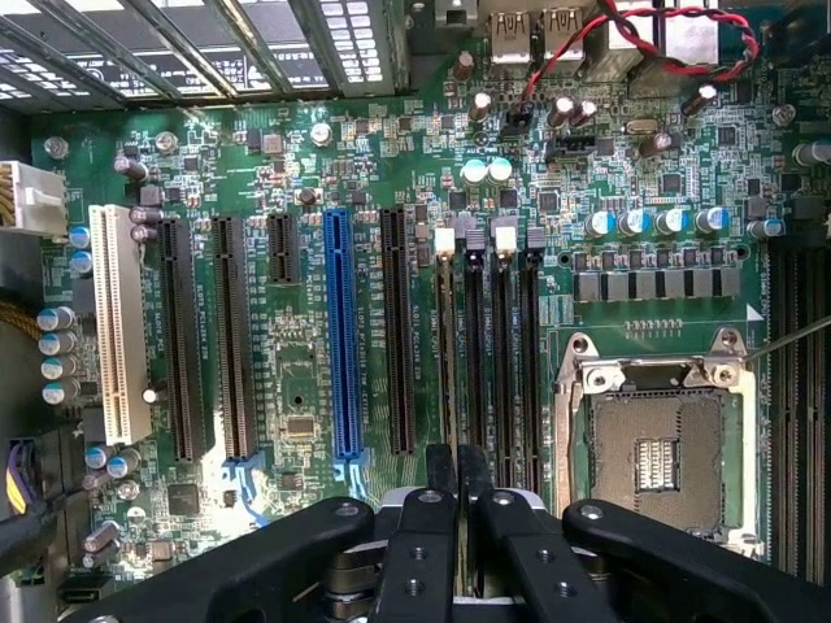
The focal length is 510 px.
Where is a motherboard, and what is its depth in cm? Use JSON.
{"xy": [316, 291], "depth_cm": 19.4}
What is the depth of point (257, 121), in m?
0.19
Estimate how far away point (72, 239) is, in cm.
18.7
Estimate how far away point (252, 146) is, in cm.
19.1
